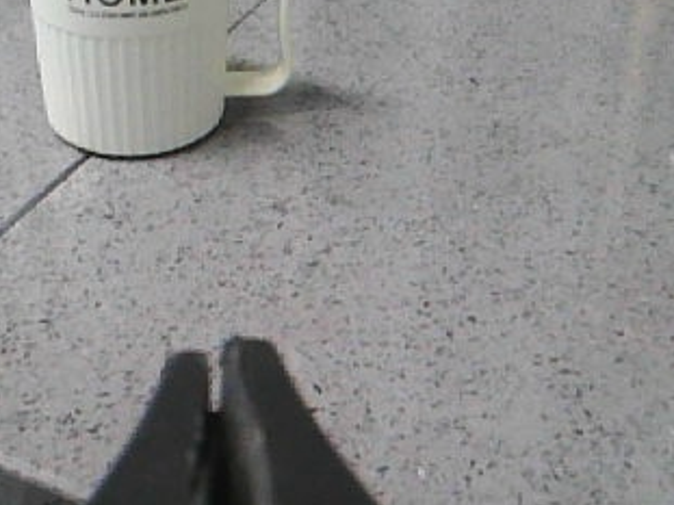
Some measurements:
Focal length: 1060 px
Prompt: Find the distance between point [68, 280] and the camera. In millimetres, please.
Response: I'd estimate 358 mm.

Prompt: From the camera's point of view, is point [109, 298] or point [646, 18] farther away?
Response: Point [646, 18] is further.

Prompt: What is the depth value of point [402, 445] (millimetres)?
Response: Its depth is about 310 mm.

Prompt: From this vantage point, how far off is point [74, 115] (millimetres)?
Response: Around 409 mm.

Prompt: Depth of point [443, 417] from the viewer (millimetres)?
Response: 319 mm or so.

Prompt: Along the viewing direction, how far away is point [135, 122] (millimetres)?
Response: It's about 406 mm away.

